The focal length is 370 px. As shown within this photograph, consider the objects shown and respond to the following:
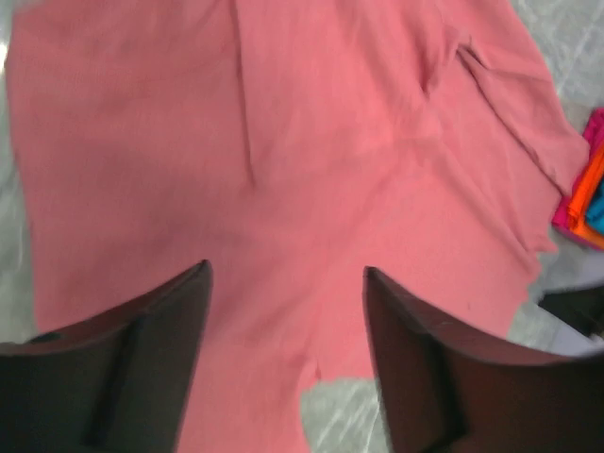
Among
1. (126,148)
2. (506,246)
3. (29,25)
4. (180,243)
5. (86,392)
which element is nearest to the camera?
(86,392)

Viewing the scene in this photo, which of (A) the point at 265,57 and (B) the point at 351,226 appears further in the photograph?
(B) the point at 351,226

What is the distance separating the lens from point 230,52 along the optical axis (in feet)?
0.711

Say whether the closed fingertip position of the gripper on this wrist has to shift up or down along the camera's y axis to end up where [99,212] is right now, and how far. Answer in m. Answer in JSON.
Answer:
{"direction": "up", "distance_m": 0.026}

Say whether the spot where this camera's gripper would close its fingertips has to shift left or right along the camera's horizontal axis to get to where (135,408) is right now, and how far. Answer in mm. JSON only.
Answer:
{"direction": "left", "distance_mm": 32}

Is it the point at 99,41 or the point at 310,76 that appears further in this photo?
the point at 310,76

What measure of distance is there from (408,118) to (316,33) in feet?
0.380

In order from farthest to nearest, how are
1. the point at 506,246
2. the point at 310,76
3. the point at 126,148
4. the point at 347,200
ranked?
1. the point at 506,246
2. the point at 347,200
3. the point at 310,76
4. the point at 126,148

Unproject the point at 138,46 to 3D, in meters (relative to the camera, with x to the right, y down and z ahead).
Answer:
(-0.084, -0.094, 0.188)

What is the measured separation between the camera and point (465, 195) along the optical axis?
0.404 meters

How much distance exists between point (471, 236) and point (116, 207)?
0.380 m

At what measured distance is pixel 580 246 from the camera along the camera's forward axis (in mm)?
683

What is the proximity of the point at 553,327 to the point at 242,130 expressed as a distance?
73.5cm

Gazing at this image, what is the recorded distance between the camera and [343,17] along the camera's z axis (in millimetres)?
257

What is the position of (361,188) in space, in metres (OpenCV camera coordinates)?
(0.051, -0.034, 0.307)

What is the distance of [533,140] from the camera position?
0.466 meters

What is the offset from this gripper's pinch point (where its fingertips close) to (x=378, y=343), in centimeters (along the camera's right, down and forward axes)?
(3.1, 2.0, -2.9)

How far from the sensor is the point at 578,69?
19.53 inches

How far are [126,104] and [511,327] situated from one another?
0.611m

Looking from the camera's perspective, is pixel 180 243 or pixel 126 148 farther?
pixel 180 243

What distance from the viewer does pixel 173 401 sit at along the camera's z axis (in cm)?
10.8

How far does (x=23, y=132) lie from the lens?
0.555ft

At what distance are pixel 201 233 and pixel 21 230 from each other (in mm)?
92

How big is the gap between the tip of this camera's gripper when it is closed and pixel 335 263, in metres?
0.165

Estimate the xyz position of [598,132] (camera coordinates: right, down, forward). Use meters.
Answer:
(0.444, -0.144, 0.544)

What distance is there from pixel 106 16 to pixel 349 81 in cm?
16.2

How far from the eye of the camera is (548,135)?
1.607ft
